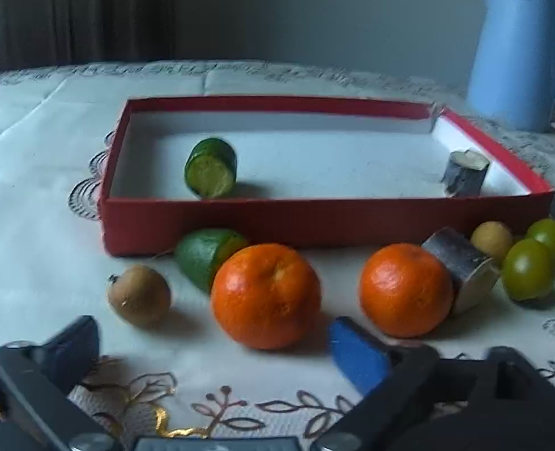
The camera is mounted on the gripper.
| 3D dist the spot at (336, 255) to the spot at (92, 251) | 135 millimeters |
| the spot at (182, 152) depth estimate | 333 millimeters |
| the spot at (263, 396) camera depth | 149 millimeters |
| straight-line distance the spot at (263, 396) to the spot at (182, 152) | 233 millimeters |
